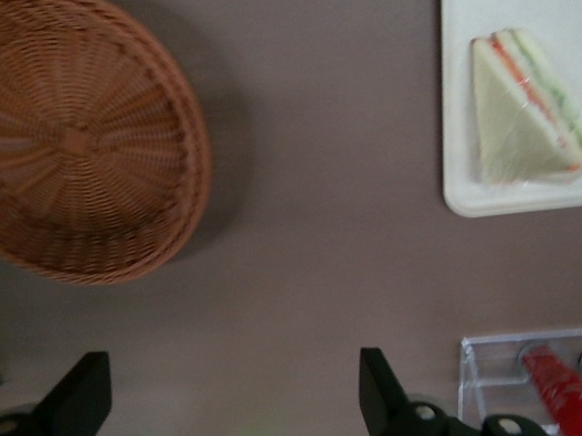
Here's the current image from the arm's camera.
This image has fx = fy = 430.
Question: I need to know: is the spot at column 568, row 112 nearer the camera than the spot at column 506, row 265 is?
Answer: yes

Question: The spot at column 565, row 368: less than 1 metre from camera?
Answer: yes

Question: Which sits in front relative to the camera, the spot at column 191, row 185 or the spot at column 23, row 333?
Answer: the spot at column 191, row 185

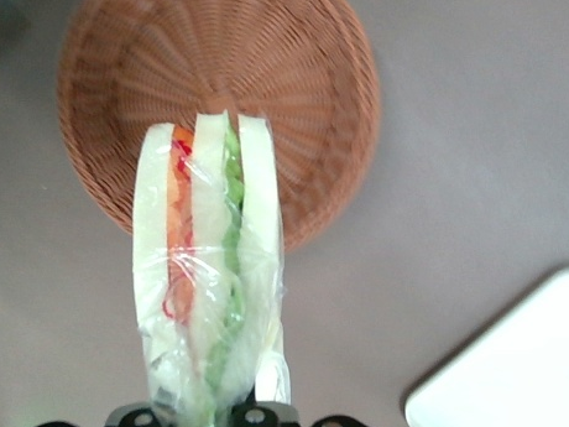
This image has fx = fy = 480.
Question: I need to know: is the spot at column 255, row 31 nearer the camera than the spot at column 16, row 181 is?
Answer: yes

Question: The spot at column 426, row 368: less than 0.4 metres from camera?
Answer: no

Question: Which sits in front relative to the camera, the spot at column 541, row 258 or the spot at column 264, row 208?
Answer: the spot at column 264, row 208

